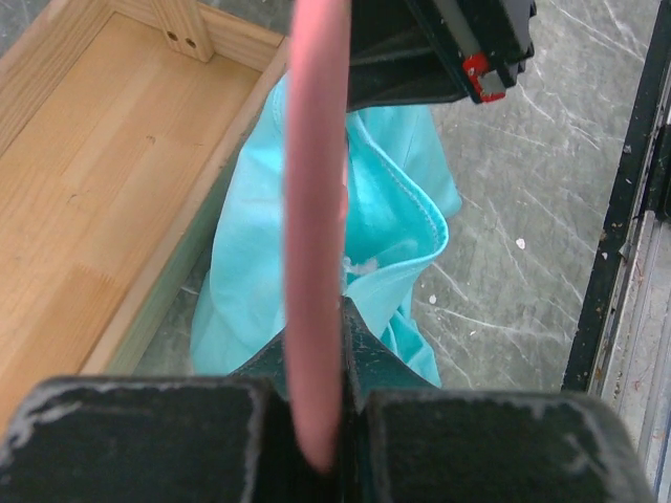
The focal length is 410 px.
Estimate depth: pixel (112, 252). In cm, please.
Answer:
37.3 cm.
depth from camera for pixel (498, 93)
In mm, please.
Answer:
137 mm.
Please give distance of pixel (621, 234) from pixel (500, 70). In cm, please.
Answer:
38.0 cm.
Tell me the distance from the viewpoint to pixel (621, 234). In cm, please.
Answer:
41.8 cm.
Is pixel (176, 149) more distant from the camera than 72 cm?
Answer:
No.
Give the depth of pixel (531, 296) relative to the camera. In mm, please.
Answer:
385 mm.
